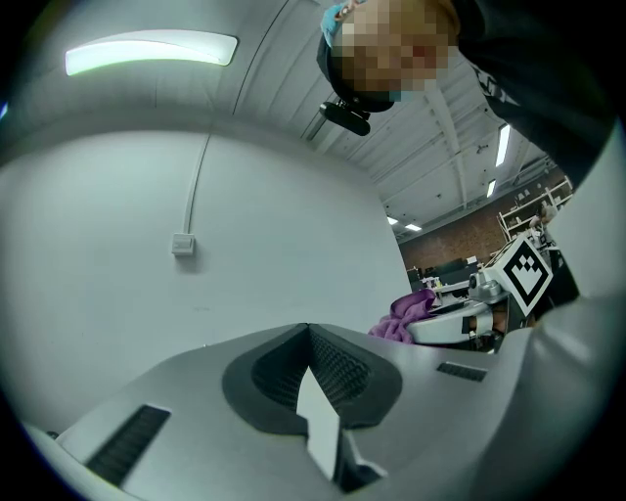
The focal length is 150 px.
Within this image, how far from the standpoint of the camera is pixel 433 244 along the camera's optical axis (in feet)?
14.409

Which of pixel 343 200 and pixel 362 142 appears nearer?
pixel 343 200

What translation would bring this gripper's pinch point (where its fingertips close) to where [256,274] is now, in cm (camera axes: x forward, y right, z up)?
(51.1, -24.2, -5.2)

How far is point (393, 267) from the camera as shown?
137.0cm

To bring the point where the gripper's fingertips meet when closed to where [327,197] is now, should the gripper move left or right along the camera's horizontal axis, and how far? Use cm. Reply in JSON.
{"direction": "right", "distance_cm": 12.7}

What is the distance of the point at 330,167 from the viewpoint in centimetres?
135.3

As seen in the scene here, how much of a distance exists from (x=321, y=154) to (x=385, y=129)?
870 mm

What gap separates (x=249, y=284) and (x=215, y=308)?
0.552ft

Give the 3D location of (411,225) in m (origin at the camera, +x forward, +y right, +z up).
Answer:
(4.098, 3.200, 0.788)

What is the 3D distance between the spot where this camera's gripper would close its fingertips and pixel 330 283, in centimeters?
74.3

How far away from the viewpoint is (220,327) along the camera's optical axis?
467mm

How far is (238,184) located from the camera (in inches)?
28.46

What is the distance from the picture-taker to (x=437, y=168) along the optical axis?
74.37 inches

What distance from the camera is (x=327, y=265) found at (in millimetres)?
867

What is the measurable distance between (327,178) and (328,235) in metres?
0.606

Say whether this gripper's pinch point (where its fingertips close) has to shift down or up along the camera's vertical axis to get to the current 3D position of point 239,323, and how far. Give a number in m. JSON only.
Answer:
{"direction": "down", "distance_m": 0.232}

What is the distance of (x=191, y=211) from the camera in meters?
0.544

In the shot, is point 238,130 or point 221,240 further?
point 238,130

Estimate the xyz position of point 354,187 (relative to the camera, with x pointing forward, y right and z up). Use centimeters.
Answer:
(148.4, 48.0, 68.2)

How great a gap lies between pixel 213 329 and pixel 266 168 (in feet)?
3.083

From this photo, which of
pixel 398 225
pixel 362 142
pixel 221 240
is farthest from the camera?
pixel 398 225

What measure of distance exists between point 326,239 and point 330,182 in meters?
0.617

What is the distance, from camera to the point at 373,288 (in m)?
1.054

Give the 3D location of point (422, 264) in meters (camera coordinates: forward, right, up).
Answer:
(4.634, 4.101, -0.525)

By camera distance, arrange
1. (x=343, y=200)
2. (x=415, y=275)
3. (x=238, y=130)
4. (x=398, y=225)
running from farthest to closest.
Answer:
(x=398, y=225) > (x=415, y=275) > (x=343, y=200) > (x=238, y=130)

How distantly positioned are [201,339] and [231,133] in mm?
1241

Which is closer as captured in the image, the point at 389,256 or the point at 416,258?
the point at 389,256
